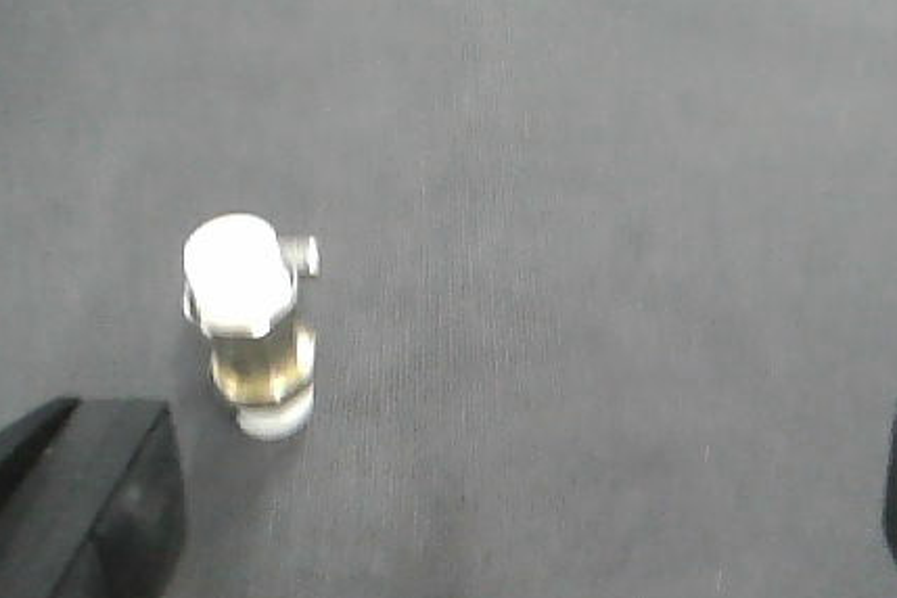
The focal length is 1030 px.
teleop here, will the small silvery valve fit between the pads at 2 cm open? Answer in JSON. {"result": false}
Can you tell how far the small silvery valve is from the camera in centimetres? Answer in JSON. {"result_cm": 35.8}
